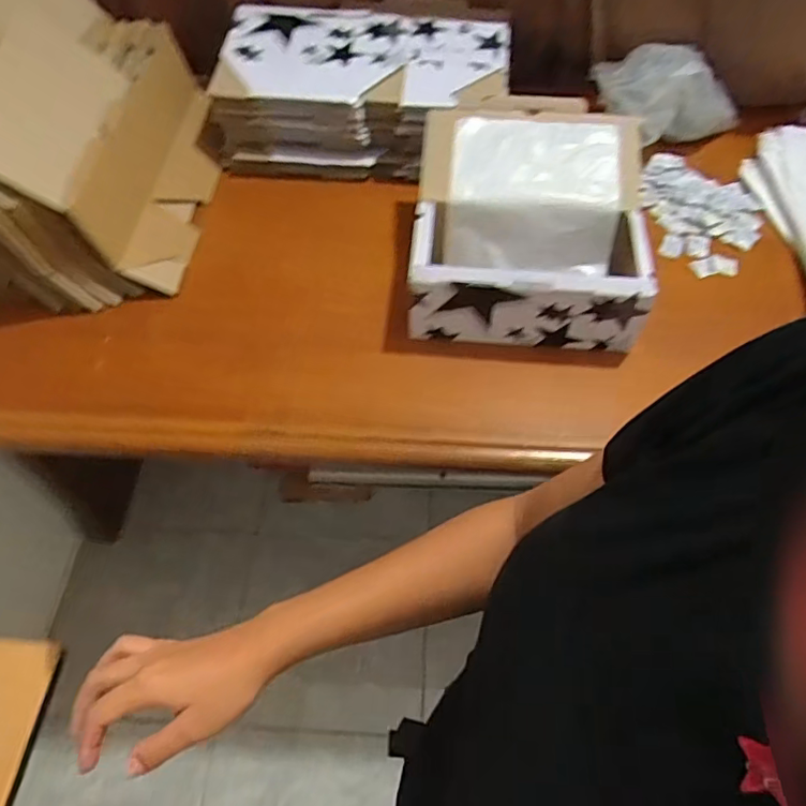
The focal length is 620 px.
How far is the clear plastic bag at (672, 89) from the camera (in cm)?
96.7
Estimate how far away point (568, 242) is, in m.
0.742
